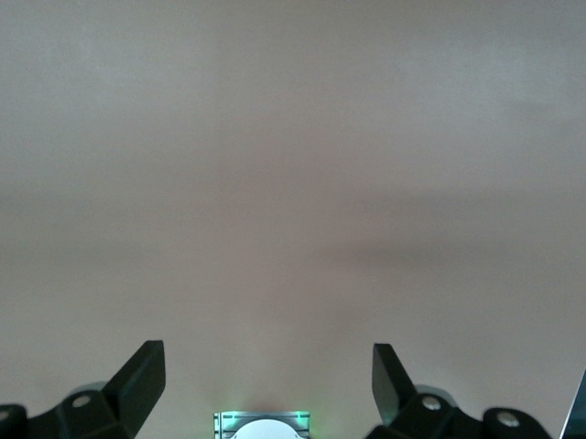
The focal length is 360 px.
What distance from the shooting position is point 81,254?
23.71 inches

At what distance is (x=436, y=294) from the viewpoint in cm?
65.9

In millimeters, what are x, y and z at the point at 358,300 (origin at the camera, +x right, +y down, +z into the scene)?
(117, 147, 655)

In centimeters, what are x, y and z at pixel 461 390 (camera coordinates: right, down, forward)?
(34.3, 34.9, 72.4)

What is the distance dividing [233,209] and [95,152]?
233 mm

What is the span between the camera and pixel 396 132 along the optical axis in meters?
0.574

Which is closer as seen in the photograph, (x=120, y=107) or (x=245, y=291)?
(x=120, y=107)

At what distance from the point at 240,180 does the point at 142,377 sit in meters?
0.471

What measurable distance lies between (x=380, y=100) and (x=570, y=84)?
31.0 centimetres

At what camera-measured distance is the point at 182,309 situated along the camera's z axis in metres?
0.641

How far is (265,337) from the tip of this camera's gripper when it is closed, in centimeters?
52.9

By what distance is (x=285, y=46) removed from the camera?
0.529 metres

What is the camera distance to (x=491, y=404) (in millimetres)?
737

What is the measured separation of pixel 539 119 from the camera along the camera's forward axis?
22.77 inches

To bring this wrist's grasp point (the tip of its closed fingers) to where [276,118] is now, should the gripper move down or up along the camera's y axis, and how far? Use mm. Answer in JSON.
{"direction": "up", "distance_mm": 221}

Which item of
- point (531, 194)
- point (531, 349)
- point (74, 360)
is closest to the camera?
point (531, 194)

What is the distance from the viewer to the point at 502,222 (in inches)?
24.65

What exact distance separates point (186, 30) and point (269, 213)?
11.93 inches

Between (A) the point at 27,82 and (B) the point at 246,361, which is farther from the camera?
(B) the point at 246,361

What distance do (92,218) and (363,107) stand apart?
1.573 ft

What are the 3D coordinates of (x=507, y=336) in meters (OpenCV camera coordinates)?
(0.419, 0.228, 0.692)

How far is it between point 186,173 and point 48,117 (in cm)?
22.1

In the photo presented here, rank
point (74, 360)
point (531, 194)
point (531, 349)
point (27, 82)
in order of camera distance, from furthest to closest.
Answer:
1. point (531, 349)
2. point (74, 360)
3. point (531, 194)
4. point (27, 82)

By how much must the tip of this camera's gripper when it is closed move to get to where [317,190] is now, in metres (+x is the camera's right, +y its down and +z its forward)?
(0.047, -0.110, 0.430)

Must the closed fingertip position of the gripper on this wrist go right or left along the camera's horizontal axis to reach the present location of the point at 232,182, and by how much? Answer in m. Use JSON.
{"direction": "left", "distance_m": 0.093}

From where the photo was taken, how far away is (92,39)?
0.512 meters

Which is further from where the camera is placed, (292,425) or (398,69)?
(292,425)
